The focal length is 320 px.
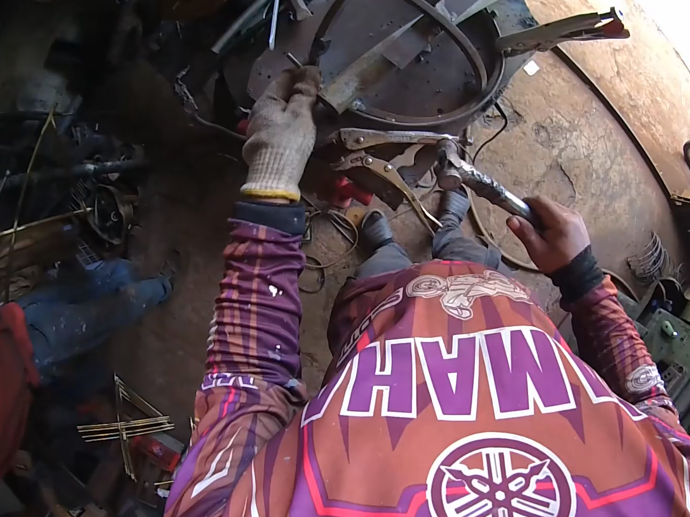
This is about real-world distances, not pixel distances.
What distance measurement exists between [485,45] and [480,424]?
421 millimetres

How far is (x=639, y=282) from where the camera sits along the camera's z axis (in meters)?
1.15

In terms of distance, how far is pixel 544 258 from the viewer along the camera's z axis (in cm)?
31.5

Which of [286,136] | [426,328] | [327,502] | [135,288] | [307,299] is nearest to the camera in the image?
[327,502]

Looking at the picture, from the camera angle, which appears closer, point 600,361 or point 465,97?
point 600,361

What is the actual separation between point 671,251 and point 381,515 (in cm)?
209.0

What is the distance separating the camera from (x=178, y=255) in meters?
1.30

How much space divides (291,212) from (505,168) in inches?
43.55

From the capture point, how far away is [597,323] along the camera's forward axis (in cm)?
27.4

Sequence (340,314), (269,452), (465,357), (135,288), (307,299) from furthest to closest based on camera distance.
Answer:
(307,299) → (135,288) → (340,314) → (465,357) → (269,452)

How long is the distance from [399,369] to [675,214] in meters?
1.95

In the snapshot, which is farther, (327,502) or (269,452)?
(269,452)

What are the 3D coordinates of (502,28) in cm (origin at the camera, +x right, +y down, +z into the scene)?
(18.8, -31.5, 29.8)

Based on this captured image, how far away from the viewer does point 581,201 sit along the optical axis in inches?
43.52

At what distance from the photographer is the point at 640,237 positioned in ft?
3.56

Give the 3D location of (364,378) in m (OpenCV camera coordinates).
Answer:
(0.013, 0.092, 0.231)

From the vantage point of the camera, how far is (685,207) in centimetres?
95.6

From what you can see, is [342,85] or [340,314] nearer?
[342,85]

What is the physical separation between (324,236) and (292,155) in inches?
38.43

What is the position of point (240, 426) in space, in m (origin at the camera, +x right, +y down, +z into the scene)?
(-0.091, 0.133, 0.221)

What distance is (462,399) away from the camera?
0.20 m

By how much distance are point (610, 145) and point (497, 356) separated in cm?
148.3

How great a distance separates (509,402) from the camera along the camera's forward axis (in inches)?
7.06
